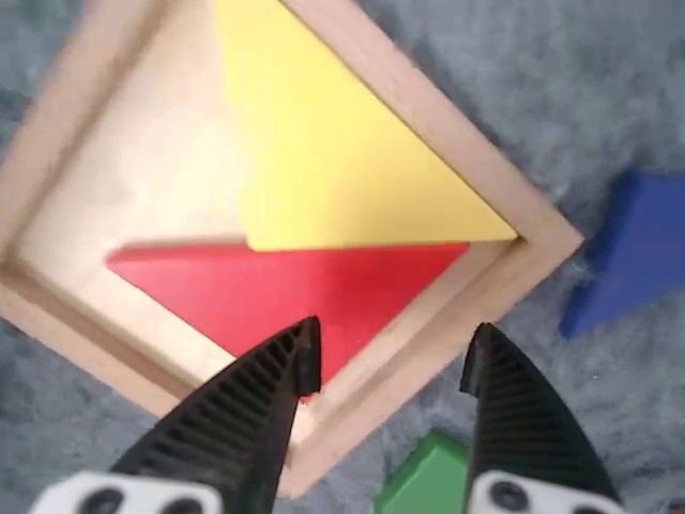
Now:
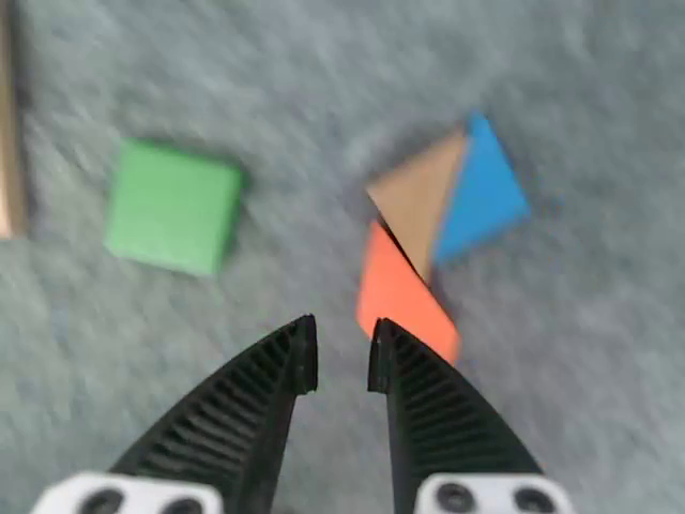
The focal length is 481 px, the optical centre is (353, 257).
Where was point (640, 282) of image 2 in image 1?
out of view
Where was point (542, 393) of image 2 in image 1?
out of view
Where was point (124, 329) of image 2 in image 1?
out of view
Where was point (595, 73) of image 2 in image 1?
out of view
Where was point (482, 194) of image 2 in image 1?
out of view
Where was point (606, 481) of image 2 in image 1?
out of view
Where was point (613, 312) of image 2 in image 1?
out of view
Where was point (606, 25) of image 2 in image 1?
out of view
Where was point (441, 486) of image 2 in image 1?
on the gripper
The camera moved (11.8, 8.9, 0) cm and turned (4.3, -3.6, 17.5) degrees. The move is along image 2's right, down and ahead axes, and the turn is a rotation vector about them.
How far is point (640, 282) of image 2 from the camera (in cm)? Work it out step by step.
In image 1: out of view, so can't triangulate
Depth by eye ≈ 16.6 cm
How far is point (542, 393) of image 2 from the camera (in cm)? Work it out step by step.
In image 1: out of view, so can't triangulate
Depth by eye ≈ 17.8 cm
